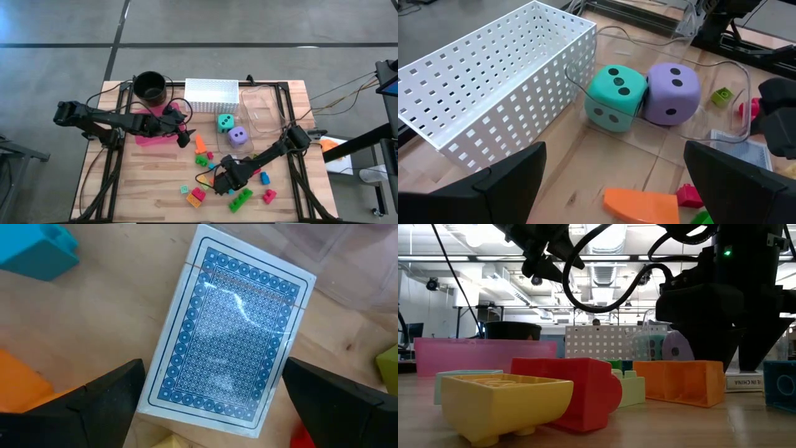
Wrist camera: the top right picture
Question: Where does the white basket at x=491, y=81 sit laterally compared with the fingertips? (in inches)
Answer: left 8 in

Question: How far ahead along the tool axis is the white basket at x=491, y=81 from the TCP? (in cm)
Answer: roughly 28 cm

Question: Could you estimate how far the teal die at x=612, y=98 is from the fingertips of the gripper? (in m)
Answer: roughly 0.19 m

